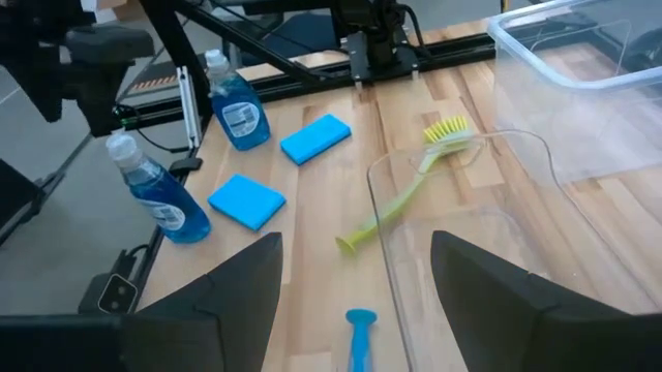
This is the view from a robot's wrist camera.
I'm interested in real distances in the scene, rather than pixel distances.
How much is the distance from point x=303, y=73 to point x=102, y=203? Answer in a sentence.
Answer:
Point x=102, y=203 lies at a distance from point x=303, y=73 of about 1.880 meters.
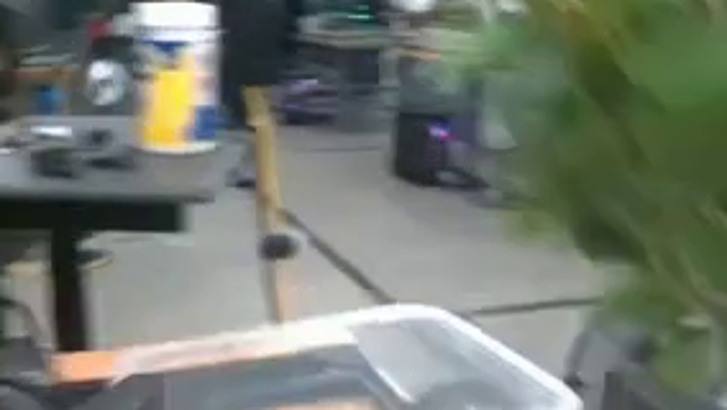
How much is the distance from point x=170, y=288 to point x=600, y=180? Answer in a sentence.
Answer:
Point x=600, y=180 lies at a distance from point x=170, y=288 of about 3.373 meters.
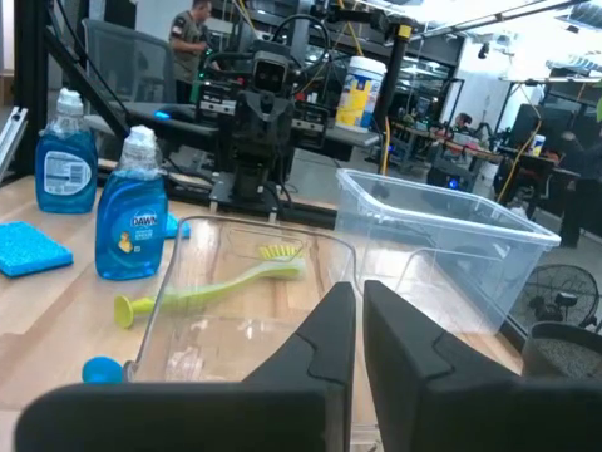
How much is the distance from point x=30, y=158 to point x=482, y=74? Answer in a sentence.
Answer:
Point x=482, y=74 lies at a distance from point x=30, y=158 of about 5.494 meters.
